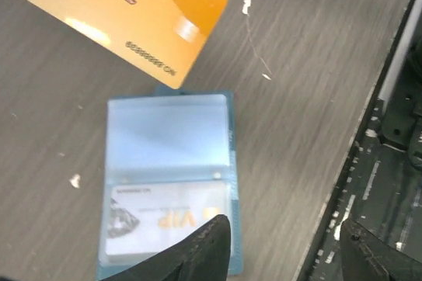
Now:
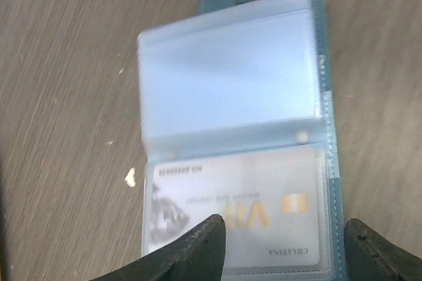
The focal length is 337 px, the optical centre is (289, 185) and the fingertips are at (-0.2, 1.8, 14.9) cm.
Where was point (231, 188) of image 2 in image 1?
[170, 203]
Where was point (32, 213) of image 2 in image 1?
out of view
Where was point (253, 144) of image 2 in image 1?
[185, 177]
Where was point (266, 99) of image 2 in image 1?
[194, 152]
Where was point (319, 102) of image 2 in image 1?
[228, 156]
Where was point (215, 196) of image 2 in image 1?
[159, 207]
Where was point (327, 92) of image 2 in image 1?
[233, 152]
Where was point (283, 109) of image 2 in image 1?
[205, 158]
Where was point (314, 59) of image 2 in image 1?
[226, 132]
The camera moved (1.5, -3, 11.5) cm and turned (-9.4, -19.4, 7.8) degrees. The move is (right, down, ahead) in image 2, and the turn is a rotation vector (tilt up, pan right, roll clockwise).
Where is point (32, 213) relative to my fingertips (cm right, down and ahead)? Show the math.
Same point in image 1: out of view, so can't triangulate
Depth by eye ≈ 20.6 cm
Right of the camera ≈ -16.0 cm
Down from the camera ≈ 1.7 cm
From the fingertips = (right, down, depth) - fingertips = (-16.0, 1.7, 20.6) - (-0.2, 1.8, 14.9) = (-15.8, -0.1, 5.7) cm
Between the fingers? no
